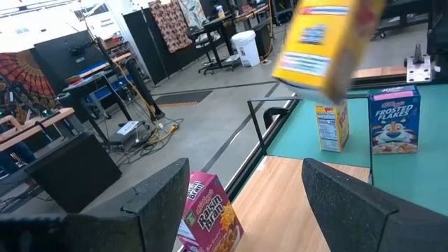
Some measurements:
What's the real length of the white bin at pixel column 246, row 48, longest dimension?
0.62 m
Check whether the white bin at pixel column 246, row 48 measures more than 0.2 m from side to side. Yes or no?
Yes
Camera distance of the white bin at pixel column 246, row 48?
4.20 m
